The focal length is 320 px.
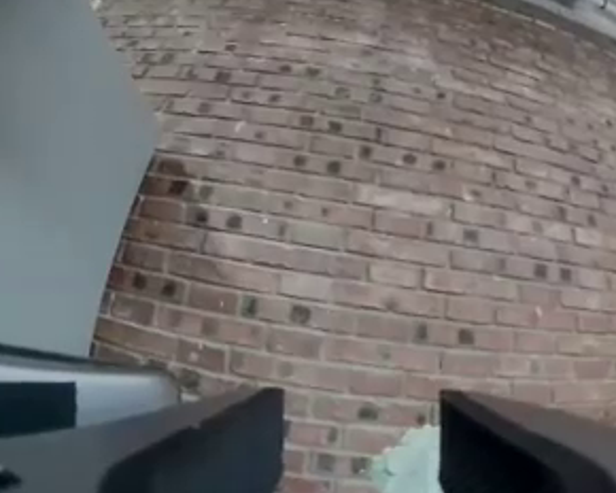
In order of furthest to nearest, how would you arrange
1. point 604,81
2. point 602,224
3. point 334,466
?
point 604,81 → point 602,224 → point 334,466

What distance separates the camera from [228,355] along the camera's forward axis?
651 mm

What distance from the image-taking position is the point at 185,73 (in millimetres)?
847

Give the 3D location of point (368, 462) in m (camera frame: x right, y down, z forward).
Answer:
(0.108, 0.437, 0.580)

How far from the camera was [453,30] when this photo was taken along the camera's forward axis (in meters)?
0.88

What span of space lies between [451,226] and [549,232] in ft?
0.93

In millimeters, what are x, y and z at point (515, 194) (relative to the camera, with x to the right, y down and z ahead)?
(532, -132, 715)

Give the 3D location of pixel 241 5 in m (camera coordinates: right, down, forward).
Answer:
(-0.253, -0.798, 0.927)

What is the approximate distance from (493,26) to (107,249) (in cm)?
136.7

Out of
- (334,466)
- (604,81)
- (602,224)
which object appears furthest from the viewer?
(604,81)

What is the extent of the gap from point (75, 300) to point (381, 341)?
598mm

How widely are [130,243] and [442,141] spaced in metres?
0.81

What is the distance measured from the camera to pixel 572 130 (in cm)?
76.5

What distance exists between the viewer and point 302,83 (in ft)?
2.69

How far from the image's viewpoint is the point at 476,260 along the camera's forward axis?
0.68 meters

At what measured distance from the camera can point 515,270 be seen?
0.67 meters

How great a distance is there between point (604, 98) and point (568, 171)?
0.46m

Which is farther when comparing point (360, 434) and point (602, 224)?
point (602, 224)

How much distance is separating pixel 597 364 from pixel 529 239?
14.81 inches

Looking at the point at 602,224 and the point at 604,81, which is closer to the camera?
the point at 602,224

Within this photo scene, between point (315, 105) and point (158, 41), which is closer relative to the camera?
point (315, 105)

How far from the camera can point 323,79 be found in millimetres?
823

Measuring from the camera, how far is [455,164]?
0.74 meters
